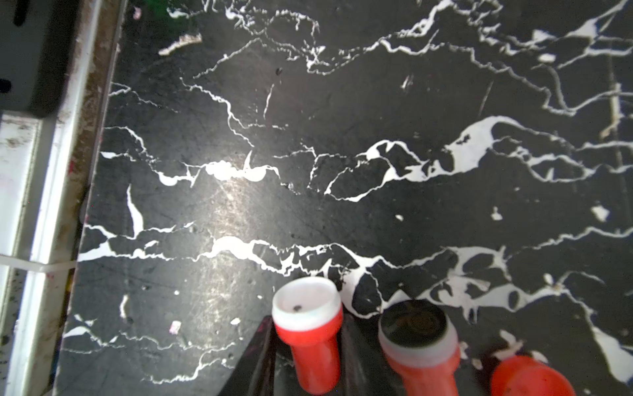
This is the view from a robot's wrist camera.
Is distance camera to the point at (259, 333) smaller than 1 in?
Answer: No.
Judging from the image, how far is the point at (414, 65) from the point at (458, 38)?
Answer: ~0.9 in.
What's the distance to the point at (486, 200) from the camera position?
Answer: ~3.7 in.
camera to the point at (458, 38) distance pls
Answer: ~3.9 in.
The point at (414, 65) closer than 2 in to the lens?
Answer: No.
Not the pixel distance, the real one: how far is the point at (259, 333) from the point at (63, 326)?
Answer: ~4.2 in.
